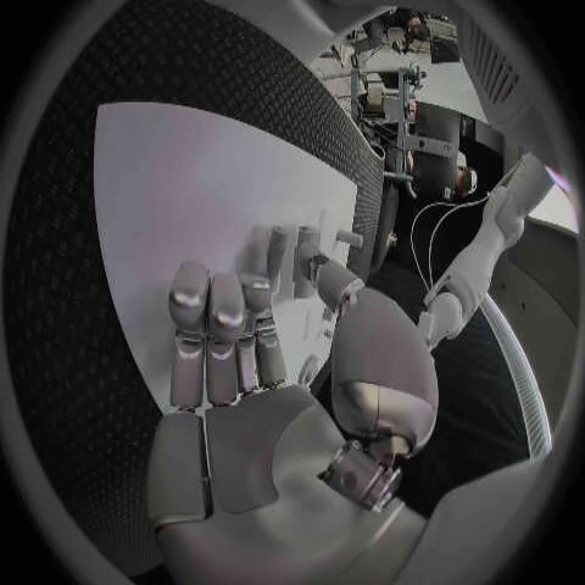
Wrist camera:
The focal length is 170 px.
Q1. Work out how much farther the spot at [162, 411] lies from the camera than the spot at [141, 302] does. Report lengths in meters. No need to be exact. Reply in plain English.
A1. The front-to-back separation from the spot at [141, 302] back to the spot at [162, 411] is 0.02 m.

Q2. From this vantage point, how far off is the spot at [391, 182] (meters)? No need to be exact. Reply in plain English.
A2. From where the picture was taken, the spot at [391, 182] is about 1.06 m away.

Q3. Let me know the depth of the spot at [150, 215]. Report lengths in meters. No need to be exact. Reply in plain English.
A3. The range from the camera to the spot at [150, 215] is 0.07 m.

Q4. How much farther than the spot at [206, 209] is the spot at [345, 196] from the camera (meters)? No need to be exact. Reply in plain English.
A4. From the viewpoint, the spot at [345, 196] is farther than the spot at [206, 209] by approximately 0.17 m.

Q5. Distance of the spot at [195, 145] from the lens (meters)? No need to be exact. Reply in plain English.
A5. Along the camera's viewing axis, the spot at [195, 145] is 0.08 m out.

